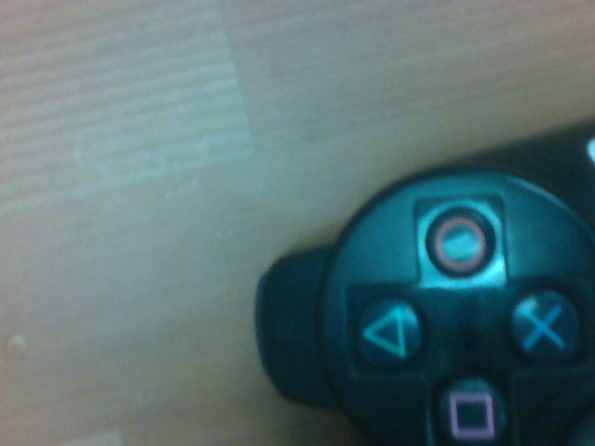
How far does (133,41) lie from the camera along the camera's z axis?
19.1cm

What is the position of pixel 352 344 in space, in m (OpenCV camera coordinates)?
(0.009, 0.019, 0.152)

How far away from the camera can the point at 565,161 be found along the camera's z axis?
6.18 inches

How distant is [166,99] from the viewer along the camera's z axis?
0.19m

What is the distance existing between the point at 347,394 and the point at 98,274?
0.06 meters

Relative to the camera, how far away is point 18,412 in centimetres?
19.5

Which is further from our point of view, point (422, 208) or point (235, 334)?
point (235, 334)

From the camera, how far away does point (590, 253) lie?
0.15 m

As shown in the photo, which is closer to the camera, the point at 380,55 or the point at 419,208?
the point at 419,208

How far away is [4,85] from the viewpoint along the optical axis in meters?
0.19

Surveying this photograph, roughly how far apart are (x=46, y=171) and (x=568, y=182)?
0.326 ft

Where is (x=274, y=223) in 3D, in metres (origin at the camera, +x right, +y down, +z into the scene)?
(-0.004, 0.000, 0.192)

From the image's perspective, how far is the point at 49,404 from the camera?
195 mm

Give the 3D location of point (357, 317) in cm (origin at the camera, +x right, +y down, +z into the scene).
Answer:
(0.9, 1.5, 15.2)

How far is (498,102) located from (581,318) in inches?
2.22

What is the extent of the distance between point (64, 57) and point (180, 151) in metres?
0.03

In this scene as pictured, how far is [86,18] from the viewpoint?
19.2 centimetres

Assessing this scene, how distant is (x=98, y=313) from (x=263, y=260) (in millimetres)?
34

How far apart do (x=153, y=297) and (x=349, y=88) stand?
0.06 meters

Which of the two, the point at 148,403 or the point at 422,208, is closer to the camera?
the point at 422,208

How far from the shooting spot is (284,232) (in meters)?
0.19
